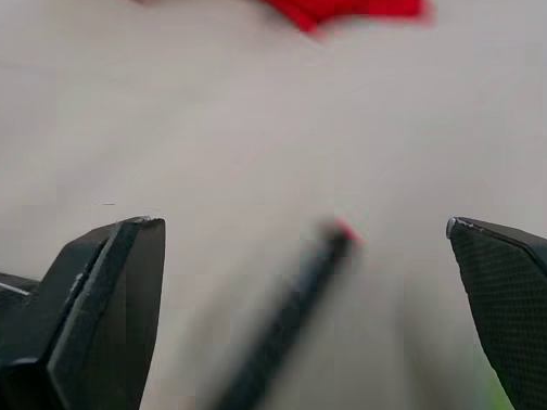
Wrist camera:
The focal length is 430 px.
The point at (79, 285) is at a depth of 2.5 inches.
In camera coordinates, the point at (243, 318) has a depth of 6.8 inches.
Comparing the point at (326, 324) and the point at (163, 235), the smaller distance from the camera belongs to the point at (163, 235).
